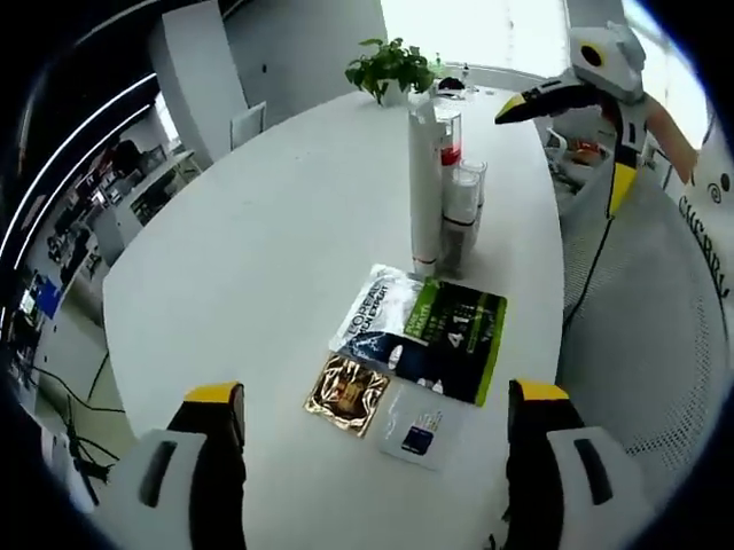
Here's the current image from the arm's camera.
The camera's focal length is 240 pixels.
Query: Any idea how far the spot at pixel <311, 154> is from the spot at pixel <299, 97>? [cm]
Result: 266.9 centimeters.
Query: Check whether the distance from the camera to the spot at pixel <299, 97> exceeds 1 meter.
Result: Yes.
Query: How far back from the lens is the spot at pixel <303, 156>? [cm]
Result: 58.4 centimeters.
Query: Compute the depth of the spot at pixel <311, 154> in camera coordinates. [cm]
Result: 58.3 centimeters.
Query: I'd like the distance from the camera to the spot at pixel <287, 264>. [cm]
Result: 32.2 centimeters.
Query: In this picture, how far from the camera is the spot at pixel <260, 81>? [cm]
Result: 221.6 centimeters.
